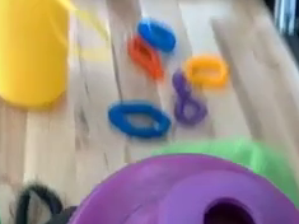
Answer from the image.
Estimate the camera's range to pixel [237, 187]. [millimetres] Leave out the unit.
64
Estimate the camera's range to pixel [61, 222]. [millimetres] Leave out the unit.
91
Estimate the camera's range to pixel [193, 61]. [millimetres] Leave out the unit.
479
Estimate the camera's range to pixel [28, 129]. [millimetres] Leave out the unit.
377
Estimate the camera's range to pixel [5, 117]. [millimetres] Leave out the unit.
381
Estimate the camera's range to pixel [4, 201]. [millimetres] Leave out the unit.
319
